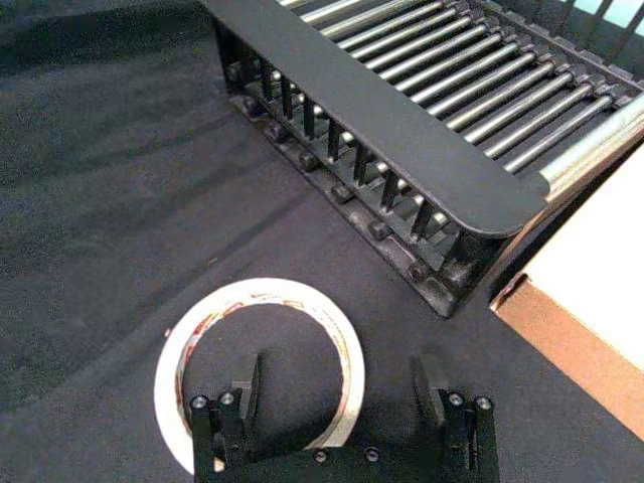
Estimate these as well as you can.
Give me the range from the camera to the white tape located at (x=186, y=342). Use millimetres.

184 mm

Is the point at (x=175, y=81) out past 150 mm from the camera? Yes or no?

Yes

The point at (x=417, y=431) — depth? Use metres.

0.172 m

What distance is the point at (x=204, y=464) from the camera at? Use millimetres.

137 mm

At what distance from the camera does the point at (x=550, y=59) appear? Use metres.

0.297 m

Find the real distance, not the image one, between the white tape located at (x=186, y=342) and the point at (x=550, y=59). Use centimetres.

32.1 cm

